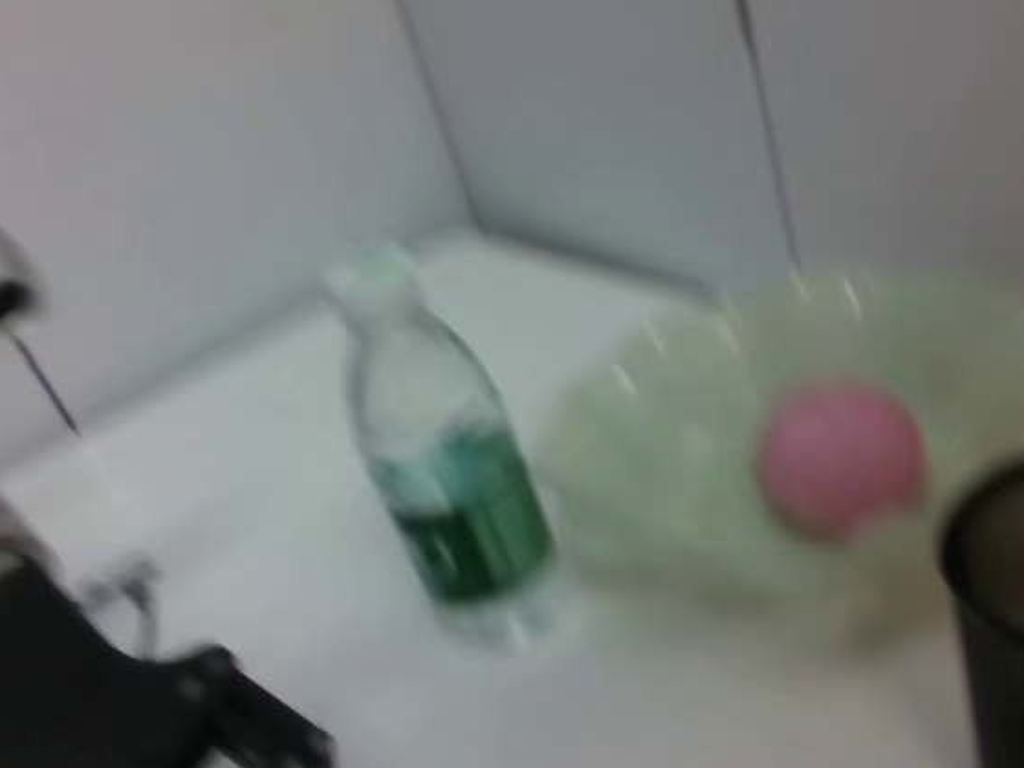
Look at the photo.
How wide does the hand have to open to take the bottle?
[A] 84 millimetres
[B] 59 millimetres
[C] 118 millimetres
[D] 166 millimetres
=> B
I want to know how far the bottle is from the camera.
[A] 426 millimetres
[B] 269 millimetres
=> A
